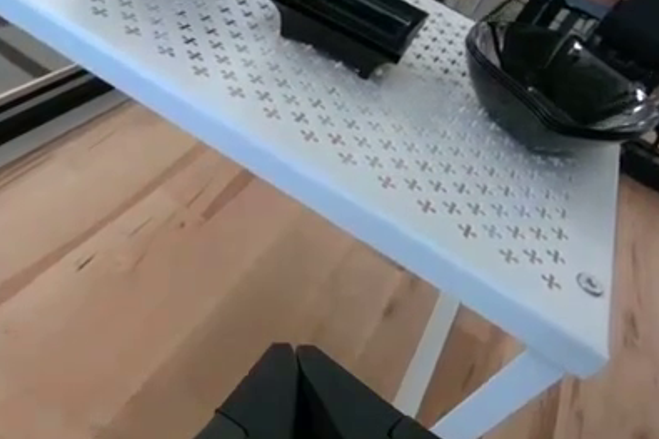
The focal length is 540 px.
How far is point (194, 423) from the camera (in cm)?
27.6
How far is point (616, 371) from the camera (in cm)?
40.0
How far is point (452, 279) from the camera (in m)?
0.174
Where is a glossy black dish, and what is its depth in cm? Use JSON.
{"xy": [558, 99], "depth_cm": 21.8}
